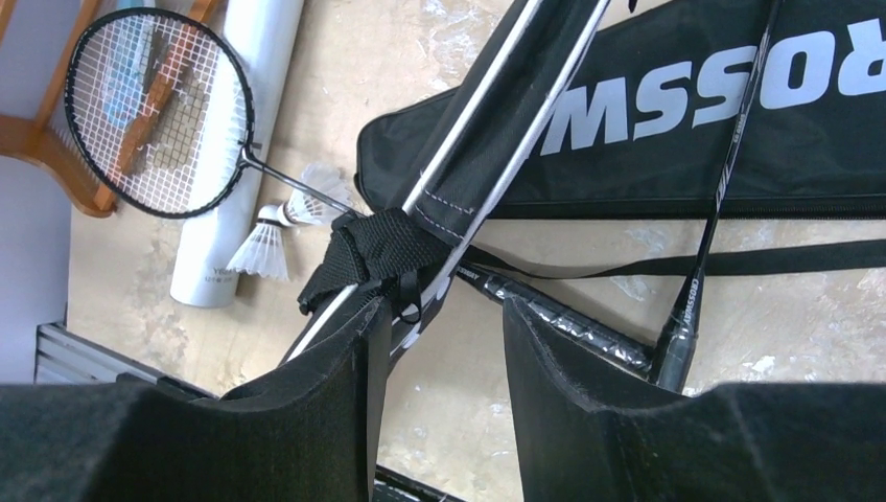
Input: From the camera's view, which side of the gripper is the shuttlecock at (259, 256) on, left or right?
Output: Left.
Input: Pushing a blind up over this picture from the bottom, which disappears first: the shuttlecock or the white tube?
Output: The shuttlecock.
Input: Would the shuttlecock sit on the right once the photo is rotated through 180 degrees?
Output: Yes.
Input: Would a left-to-right scan of this photo reach the black racket handle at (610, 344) before the white tube?
Output: No.
Input: From the camera's perspective, is 'to the left of the black racket handle' a wrong description of where the white tube is?
Output: No.
